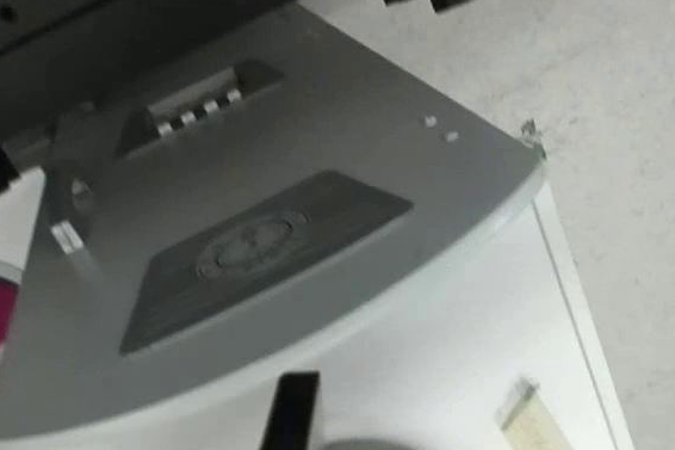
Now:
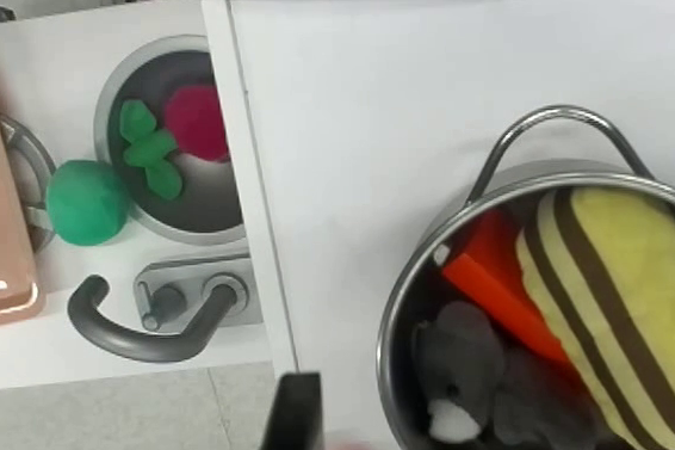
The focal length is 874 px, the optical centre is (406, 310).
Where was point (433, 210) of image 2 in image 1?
out of view
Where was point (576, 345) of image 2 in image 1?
out of view
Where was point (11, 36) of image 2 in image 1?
out of view
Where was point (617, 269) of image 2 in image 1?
out of view
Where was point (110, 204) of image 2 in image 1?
out of view
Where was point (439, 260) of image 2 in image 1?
out of view
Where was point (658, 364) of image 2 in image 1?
out of view
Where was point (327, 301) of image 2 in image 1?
out of view
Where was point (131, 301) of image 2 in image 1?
out of view
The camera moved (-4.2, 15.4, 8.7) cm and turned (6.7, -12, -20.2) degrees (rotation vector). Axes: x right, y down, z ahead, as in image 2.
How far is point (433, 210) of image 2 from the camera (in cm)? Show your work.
Match in image 1: out of view, so can't triangulate
Depth ≈ 31.2 cm
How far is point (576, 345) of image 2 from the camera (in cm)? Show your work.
Match in image 1: out of view, so can't triangulate
Depth ≈ 27.0 cm
